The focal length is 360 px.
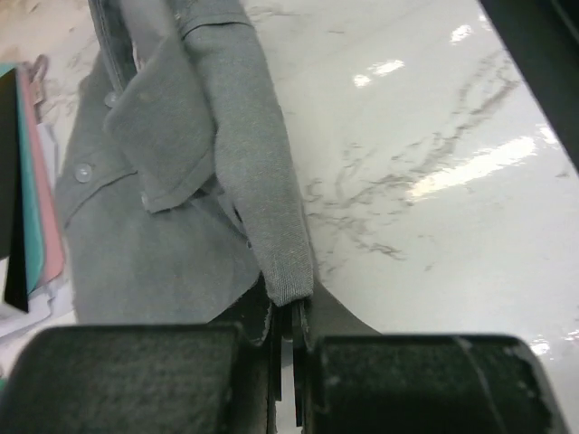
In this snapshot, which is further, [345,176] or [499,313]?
[345,176]

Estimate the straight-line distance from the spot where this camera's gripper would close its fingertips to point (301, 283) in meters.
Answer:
0.044

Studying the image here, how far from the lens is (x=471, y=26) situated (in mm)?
200

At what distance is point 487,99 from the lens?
19.0 cm

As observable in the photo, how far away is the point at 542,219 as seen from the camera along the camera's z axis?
170 millimetres

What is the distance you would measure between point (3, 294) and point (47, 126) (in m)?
0.157

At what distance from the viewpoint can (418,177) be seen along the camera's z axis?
196 mm

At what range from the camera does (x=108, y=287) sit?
20.4cm

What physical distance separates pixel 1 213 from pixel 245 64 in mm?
283

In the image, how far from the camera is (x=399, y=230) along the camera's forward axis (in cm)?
19.5

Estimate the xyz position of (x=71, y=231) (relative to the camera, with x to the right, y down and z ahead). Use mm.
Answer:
(-139, 8, 218)

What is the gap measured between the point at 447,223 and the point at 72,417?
186mm

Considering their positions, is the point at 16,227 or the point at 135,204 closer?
the point at 135,204

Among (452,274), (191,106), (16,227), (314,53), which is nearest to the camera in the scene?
(191,106)

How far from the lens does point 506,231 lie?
0.575 ft

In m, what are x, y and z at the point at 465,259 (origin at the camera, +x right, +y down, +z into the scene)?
(0.087, 0.021, 0.180)

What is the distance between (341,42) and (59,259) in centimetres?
27.6

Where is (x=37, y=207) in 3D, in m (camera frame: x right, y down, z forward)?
(-0.223, -0.010, 0.305)

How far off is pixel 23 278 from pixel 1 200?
77 millimetres

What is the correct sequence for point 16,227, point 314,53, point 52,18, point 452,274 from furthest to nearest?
point 52,18
point 16,227
point 314,53
point 452,274

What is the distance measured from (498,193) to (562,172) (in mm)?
30

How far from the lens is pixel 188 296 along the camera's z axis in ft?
0.645

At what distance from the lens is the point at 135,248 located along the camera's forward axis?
20.5 cm

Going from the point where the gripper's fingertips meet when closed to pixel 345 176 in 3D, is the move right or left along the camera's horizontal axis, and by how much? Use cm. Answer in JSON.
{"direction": "right", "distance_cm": 3.2}

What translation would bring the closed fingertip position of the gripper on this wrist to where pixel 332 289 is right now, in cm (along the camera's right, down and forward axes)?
(2.3, 2.2, 5.3)

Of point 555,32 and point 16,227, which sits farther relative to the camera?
point 16,227

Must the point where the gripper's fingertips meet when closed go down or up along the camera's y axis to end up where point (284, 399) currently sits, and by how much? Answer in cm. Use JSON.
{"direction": "down", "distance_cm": 2.1}
